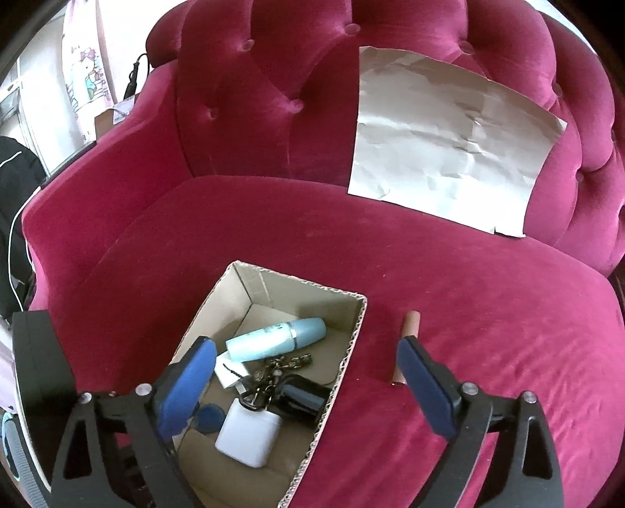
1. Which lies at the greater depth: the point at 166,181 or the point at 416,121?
The point at 166,181.
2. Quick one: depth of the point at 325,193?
About 14.3 inches.
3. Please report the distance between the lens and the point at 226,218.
About 13.7 inches.
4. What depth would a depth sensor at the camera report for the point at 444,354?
About 7.8 inches.
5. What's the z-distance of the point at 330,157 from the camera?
About 14.2 inches.
